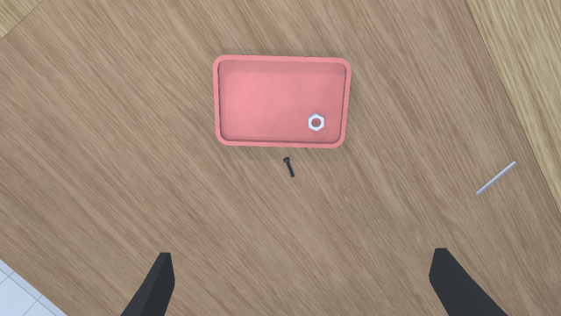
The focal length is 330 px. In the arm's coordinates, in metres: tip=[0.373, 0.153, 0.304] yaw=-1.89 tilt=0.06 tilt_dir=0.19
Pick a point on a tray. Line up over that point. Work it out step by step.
Tray: at (280, 100)
Going straight down, the gripper lands at: (290, 111)
Gap right in the image ≈ -0.010 m
Gap up in the image ≈ 0.012 m
Image right, in the arm's axes = (cos(yaw), sin(yaw)) = (cos(-1.89), sin(-1.89)) = (-0.314, -0.949)
Image up, in the arm's axes = (-sin(yaw), cos(yaw)) = (0.949, -0.314)
Move = gap right × image right + gap up × image up = -0.010 × (-0.314, -0.949) + 0.012 × (0.949, -0.314) = (0.015, 0.006) m
New position = tip + move = (0.373, 0.153) + (0.015, 0.006) = (0.388, 0.159) m
Length of the move = √(0.015² + 0.006²) = 0.016 m
Already lined up (within 0.02 m)? 0.016 < 0.02, so yes
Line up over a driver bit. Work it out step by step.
Driver bit: at (495, 177)
Going straight down, the gripper lands at: (290, 111)
Gap right in the image ≈ 0.236 m
Gap up in the image ≈ -0.076 m
Image right, in the arm's axes = (cos(yaw), sin(yaw)) = (cos(-1.89), sin(-1.89)) = (-0.314, -0.949)
Image up, in the arm's axes = (-sin(yaw), cos(yaw)) = (0.949, -0.314)
Move = gap right × image right + gap up × image up = 0.236 × (-0.314, -0.949) + (-0.076) × (0.949, -0.314) = (-0.146, -0.200) m
New position = tip + move = (0.373, 0.153) + (-0.146, -0.200) = (0.227, -0.047) m
Length of the move = √((-0.146)² + (-0.200)²) = 0.248 m
Already lined up (within 0.02 m)? 0.248 ≥ 0.02, so no
